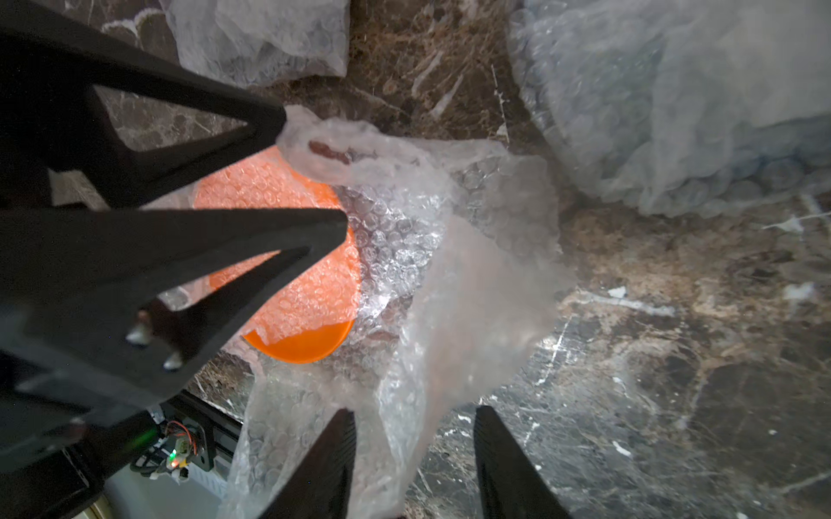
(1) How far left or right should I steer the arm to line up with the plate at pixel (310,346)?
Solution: My estimate is 77 mm to the left.
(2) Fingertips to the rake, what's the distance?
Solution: I don't see any rake in this image.
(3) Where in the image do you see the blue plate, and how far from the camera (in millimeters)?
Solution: No blue plate in view, so I can't say.
